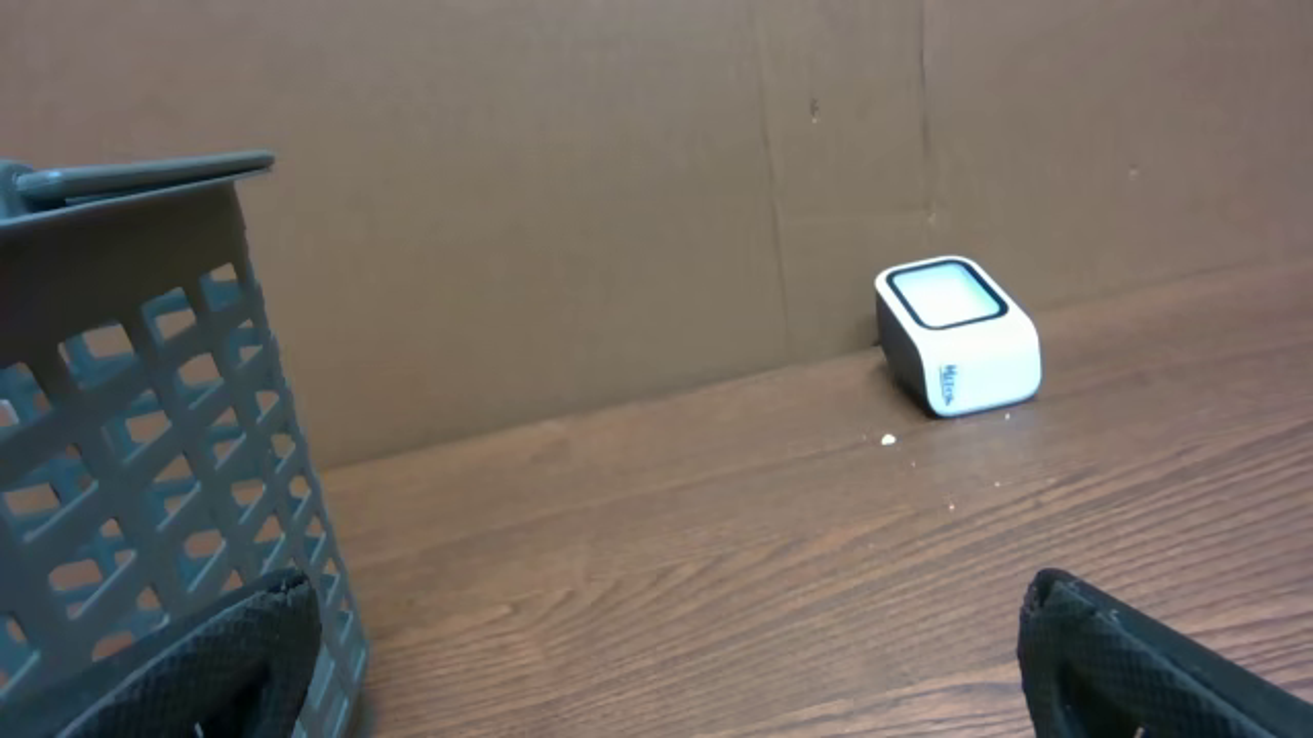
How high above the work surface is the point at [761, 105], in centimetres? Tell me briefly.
It's 24.0 centimetres up.
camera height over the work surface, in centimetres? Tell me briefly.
The camera is at 26.9 centimetres.
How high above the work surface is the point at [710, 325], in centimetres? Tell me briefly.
Its height is 5.4 centimetres.
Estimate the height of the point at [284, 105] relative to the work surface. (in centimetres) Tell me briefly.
Its height is 32.0 centimetres.
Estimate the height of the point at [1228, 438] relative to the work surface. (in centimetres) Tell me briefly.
It's 0.0 centimetres up.
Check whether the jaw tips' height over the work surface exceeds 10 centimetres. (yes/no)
yes
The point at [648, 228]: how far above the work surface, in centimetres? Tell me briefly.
Its height is 15.7 centimetres.
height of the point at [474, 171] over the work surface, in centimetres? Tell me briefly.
Its height is 23.7 centimetres.
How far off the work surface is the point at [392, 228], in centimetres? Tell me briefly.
Its height is 20.5 centimetres.
